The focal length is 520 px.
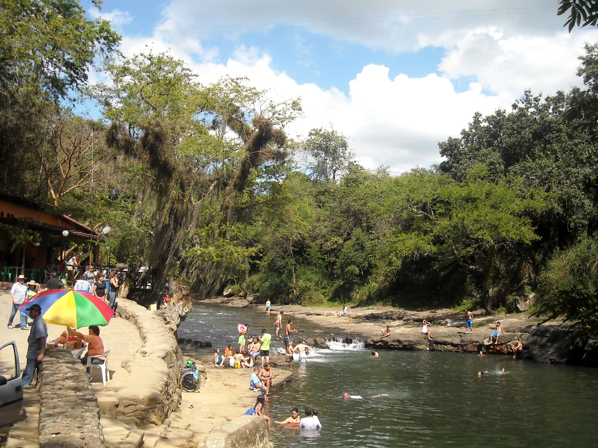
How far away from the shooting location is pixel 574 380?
18406 millimetres

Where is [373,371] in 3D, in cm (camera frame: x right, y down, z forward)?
(287, 569, 1991)

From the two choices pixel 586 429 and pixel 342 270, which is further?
pixel 342 270

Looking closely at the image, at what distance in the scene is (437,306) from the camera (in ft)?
119

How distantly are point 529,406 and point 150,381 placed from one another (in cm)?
1121

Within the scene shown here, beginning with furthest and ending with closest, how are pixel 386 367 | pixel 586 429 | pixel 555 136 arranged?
pixel 555 136 → pixel 386 367 → pixel 586 429

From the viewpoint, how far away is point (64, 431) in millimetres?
5387

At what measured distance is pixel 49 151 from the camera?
2981cm

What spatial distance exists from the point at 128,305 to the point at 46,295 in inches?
385

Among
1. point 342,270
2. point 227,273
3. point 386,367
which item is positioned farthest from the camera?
point 342,270

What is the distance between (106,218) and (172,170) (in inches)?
240

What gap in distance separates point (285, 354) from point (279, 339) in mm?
4663

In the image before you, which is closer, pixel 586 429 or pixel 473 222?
pixel 586 429

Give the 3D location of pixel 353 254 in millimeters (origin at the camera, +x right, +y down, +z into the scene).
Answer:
(4572, 2607, 43594)

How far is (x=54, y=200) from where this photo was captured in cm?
2892

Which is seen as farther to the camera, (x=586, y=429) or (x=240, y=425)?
(x=586, y=429)

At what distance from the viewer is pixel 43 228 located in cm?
2384

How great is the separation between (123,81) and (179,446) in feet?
75.3

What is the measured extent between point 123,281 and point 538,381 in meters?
19.6

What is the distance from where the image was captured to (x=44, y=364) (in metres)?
7.91

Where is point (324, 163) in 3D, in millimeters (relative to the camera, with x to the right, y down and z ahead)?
(3133, -7439, 63969)

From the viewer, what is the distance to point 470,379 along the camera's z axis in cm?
1861

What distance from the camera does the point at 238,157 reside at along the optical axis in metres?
24.6
